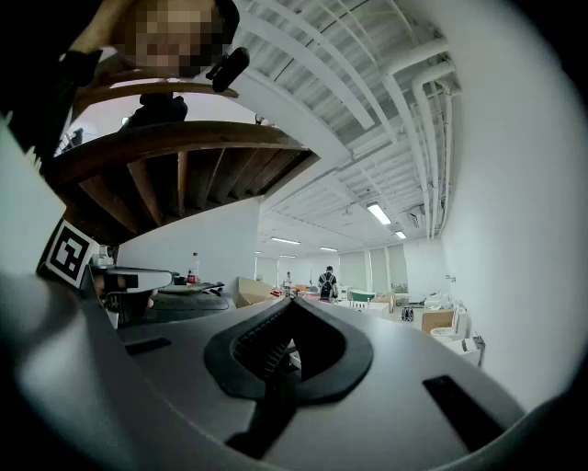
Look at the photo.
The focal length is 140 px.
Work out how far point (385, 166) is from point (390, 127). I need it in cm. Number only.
98.9

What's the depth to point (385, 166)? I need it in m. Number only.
1.678

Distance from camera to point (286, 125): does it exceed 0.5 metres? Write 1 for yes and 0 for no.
1

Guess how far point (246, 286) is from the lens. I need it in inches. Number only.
71.0

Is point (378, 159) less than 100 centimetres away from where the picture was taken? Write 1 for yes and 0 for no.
0

